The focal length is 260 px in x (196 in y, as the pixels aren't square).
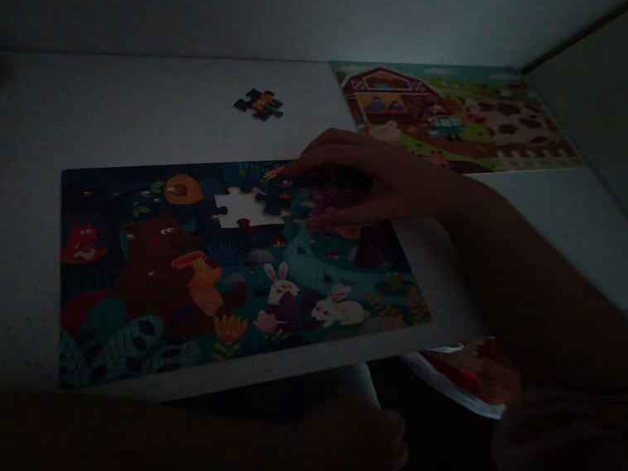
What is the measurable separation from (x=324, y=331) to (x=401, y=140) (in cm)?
29.5

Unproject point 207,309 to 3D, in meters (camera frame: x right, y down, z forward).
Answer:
(-0.085, 0.081, 0.198)

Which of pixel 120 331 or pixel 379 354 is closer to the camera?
pixel 120 331

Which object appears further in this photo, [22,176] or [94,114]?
[94,114]

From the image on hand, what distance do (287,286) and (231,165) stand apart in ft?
0.532

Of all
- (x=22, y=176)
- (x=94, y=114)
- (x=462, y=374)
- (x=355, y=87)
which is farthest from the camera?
(x=462, y=374)

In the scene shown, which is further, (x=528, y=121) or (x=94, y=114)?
(x=528, y=121)

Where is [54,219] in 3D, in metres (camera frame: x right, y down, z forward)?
(-0.212, -0.016, 0.160)

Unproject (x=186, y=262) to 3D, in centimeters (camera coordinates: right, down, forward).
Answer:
(-10.7, 3.1, 20.0)

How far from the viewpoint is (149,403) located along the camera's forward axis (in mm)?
165

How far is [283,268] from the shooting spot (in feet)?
0.773

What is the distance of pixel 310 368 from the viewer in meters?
0.223

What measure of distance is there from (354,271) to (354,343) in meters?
0.079

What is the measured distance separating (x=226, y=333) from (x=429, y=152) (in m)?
0.343

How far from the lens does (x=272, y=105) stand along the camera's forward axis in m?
0.284

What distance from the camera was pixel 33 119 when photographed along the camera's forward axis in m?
0.165

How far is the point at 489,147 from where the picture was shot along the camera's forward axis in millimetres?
394

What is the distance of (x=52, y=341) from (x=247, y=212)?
20.4 centimetres

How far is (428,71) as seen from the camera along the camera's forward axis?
40.1 centimetres

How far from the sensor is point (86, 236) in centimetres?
16.8

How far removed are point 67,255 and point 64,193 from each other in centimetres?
7.3

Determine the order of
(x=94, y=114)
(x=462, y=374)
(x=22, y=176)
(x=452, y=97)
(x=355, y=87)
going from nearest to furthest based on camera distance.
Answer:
(x=22, y=176) < (x=94, y=114) < (x=355, y=87) < (x=452, y=97) < (x=462, y=374)

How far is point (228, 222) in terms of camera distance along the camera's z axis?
226 mm
